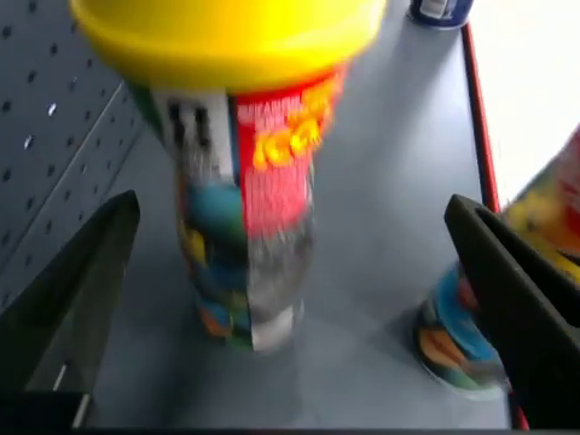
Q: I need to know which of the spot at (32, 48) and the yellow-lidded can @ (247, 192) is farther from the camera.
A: The spot at (32, 48)
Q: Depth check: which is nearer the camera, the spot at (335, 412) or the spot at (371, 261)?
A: The spot at (335, 412)
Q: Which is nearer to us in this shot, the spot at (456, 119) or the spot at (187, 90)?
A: The spot at (187, 90)
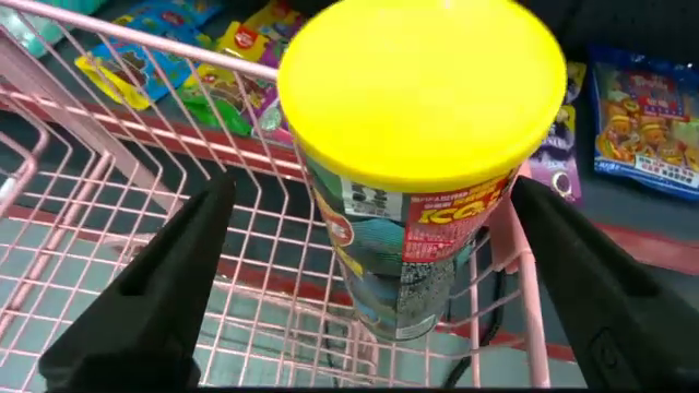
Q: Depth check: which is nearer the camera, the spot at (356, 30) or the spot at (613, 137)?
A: The spot at (356, 30)
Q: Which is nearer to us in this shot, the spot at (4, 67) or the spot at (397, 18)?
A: The spot at (397, 18)
